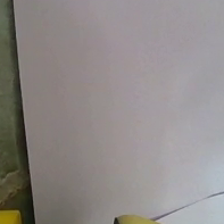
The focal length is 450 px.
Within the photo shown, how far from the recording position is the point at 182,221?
0.132 meters

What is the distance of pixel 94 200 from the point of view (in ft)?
0.356

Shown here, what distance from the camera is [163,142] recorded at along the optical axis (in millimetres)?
120

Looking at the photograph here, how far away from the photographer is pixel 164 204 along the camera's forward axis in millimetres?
126

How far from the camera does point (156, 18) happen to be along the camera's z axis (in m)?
0.110

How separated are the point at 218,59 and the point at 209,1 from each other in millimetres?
17

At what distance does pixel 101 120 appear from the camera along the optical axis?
0.344 feet

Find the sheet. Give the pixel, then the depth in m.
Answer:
[155, 7], 0.109 m

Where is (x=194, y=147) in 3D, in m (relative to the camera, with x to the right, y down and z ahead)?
(0.023, 0.010, 0.130)

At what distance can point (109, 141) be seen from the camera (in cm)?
10.8

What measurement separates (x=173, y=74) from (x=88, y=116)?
0.029 m

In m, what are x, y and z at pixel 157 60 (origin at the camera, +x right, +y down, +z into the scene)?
(0.011, -0.013, 0.113)

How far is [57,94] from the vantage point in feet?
0.312

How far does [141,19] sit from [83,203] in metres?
0.045
